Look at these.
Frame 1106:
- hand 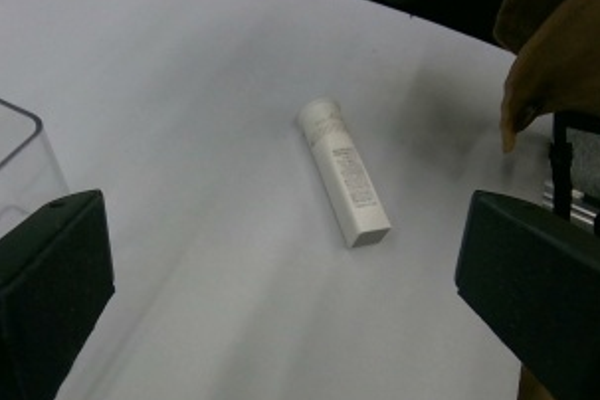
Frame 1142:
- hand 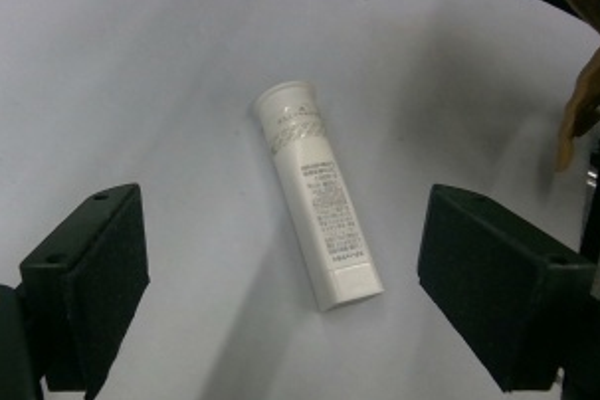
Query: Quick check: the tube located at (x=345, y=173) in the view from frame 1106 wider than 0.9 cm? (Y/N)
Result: Y.
